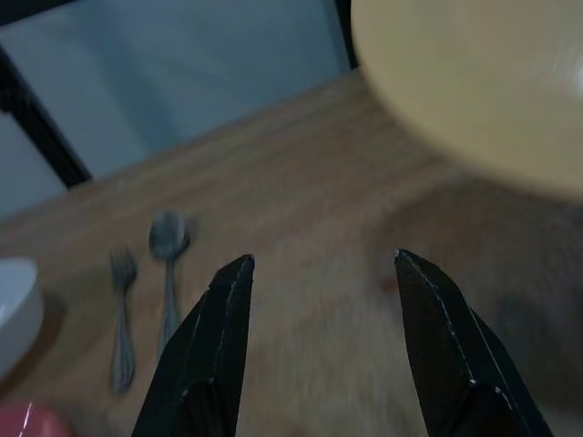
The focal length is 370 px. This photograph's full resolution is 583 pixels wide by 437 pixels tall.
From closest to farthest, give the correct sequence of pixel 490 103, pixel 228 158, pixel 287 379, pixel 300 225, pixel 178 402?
pixel 178 402 → pixel 490 103 → pixel 287 379 → pixel 300 225 → pixel 228 158

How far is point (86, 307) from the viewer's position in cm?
33.1

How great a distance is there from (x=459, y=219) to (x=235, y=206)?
0.732ft

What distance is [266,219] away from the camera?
0.360 m

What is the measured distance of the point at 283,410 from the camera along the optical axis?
0.204 m

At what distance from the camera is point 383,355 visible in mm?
214

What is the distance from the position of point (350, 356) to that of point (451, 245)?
111 mm

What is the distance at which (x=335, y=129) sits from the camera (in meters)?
0.498

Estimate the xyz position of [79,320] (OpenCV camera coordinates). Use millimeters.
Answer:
(-185, 89, 317)

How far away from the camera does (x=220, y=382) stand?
2.73 inches

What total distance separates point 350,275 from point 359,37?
6.38 inches

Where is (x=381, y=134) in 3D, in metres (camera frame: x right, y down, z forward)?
(0.103, -0.099, 0.442)

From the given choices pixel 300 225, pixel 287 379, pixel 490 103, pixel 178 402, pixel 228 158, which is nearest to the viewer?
pixel 178 402

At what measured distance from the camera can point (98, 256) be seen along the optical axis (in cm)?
40.0

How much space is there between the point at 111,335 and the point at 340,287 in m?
0.184

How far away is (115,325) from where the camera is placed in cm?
30.0

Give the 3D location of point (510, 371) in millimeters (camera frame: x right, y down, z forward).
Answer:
(39, 28, 67)

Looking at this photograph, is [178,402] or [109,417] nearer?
[178,402]

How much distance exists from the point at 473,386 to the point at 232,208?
34.7 cm

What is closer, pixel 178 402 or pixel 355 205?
pixel 178 402

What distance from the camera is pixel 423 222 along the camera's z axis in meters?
0.293

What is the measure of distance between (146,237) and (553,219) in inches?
14.69

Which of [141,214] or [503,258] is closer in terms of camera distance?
[503,258]
